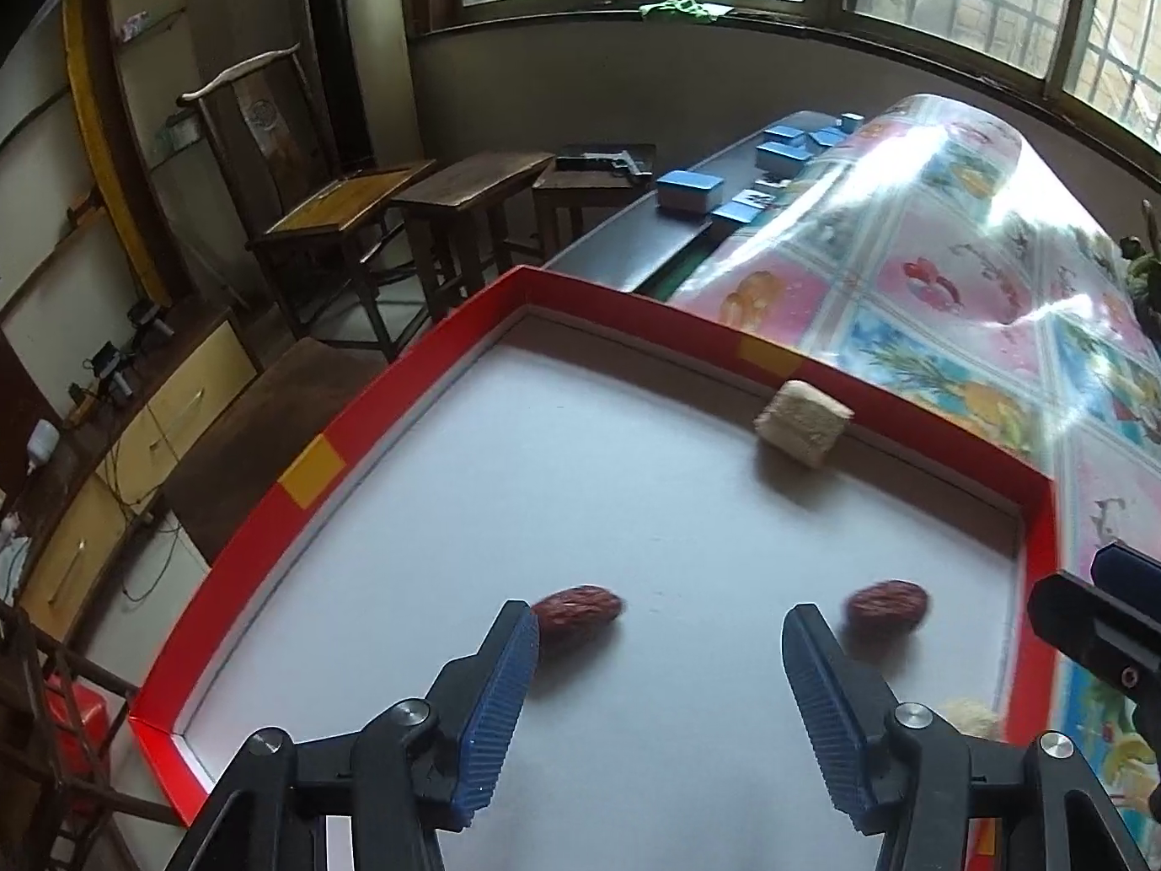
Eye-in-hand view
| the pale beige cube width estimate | 1 inch. |
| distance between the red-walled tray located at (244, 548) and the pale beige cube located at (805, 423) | 8 inches. |
